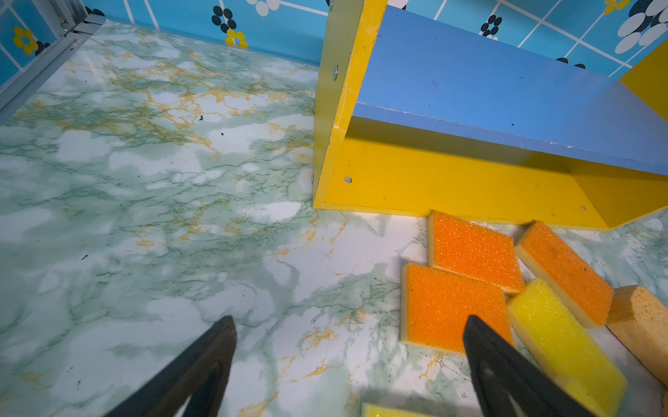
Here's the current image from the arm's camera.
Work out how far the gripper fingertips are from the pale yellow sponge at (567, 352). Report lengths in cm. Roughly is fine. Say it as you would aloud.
Thirty centimetres.
